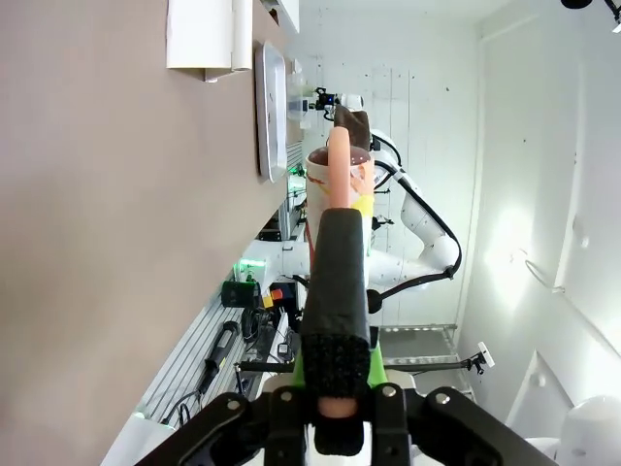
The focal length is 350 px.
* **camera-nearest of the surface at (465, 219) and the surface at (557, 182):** the surface at (557, 182)
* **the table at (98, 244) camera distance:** 0.27 m
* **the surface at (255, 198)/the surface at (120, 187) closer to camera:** the surface at (120, 187)
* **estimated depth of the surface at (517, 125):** 2.69 m
